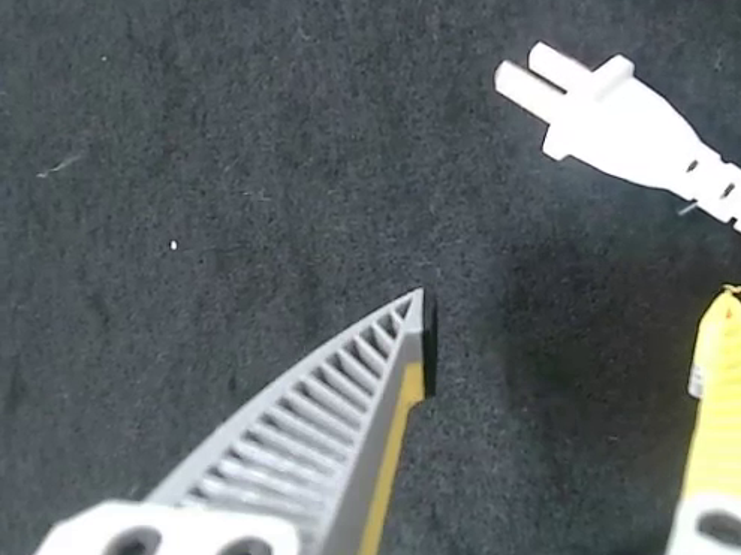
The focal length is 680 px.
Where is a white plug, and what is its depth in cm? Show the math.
Pixel: (607, 120)
Opposite edges: (619, 177), (653, 90)
Span in the image = sqrt((653 - 619)^2 + (177 - 90)^2) = 93 px
True span: about 1.7 cm
Depth = focal length * true span / span in the image = 680 * 1.7 / 93 = 12.4 cm
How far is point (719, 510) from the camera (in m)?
0.080
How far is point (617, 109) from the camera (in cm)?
12.1
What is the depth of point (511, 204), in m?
0.145
